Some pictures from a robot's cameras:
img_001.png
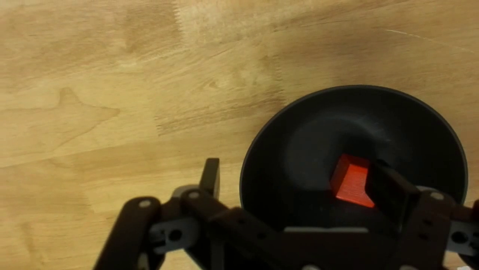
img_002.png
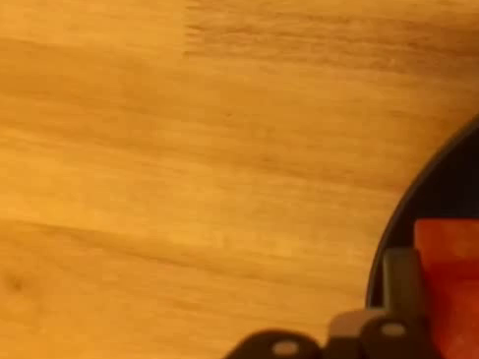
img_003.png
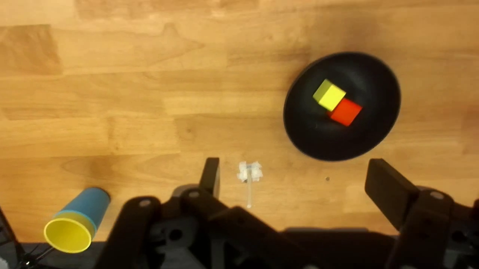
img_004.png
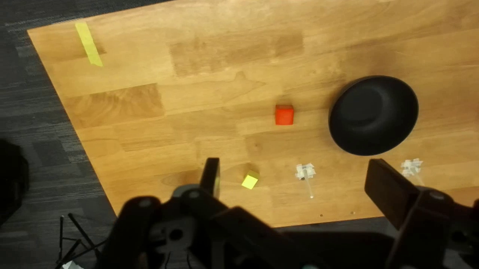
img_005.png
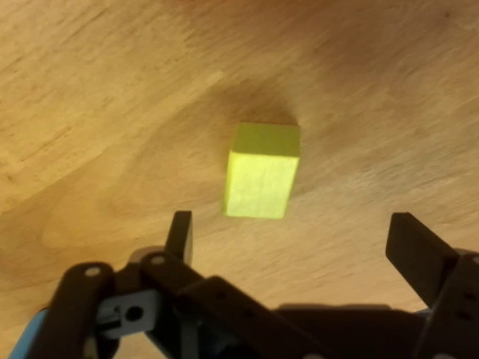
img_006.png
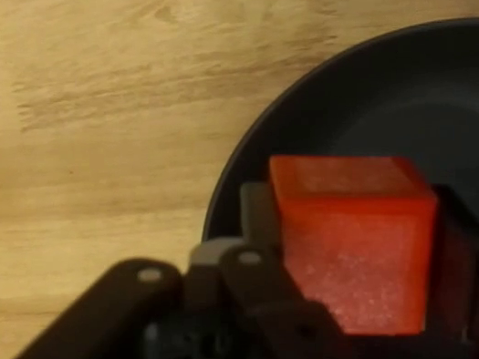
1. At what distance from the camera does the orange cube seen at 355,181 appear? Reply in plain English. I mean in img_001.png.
9.7 inches or so.
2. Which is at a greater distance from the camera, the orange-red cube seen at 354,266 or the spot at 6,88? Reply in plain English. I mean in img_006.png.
It's the spot at 6,88.
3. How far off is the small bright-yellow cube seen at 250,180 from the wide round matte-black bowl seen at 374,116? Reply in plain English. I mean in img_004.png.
~12.5 inches
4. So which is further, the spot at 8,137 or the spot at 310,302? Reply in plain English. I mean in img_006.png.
the spot at 8,137
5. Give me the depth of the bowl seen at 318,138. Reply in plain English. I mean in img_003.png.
Maybe 18.6 inches.
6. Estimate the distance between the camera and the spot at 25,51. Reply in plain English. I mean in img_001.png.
Roughly 11.0 inches.
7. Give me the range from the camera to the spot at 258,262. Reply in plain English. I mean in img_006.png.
About 4.9 inches.
